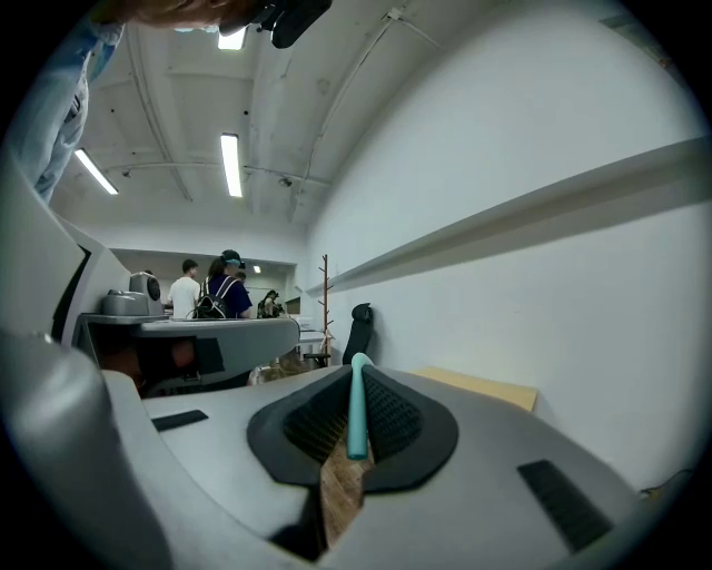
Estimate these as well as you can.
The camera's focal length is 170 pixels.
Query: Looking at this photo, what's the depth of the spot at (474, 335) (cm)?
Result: About 72.6 cm.
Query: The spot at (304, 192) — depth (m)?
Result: About 2.628 m.
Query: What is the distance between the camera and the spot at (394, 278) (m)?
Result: About 1.308 m.
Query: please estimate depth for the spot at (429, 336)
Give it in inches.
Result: About 38.3 in.
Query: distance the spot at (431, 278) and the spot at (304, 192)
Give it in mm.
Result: About 2636 mm.
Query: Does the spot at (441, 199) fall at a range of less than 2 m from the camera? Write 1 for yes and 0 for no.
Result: 1
